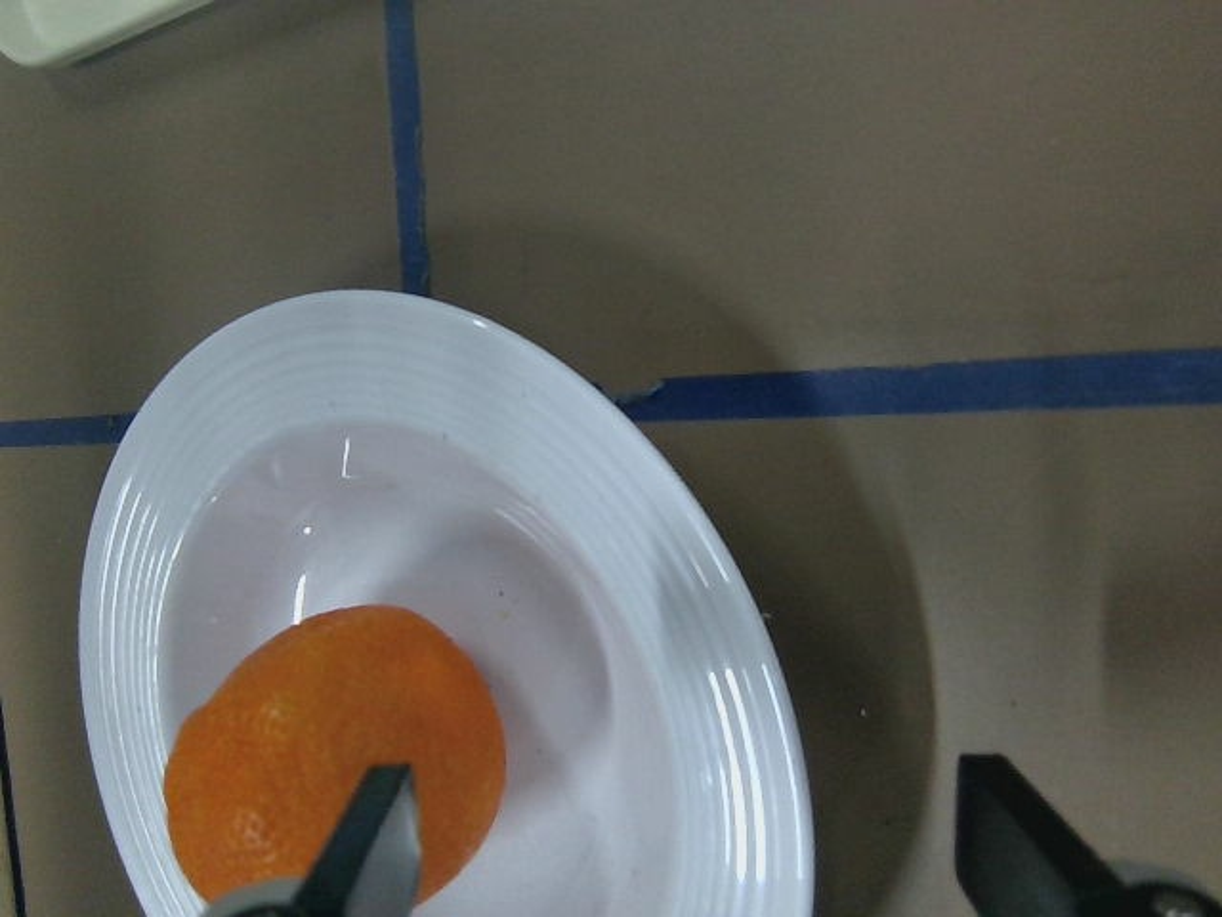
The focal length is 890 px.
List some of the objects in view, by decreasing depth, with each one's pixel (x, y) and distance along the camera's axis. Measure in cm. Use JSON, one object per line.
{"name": "white plate", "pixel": [310, 455], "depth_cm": 22.4}
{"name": "orange fruit", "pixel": [260, 776], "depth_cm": 17.6}

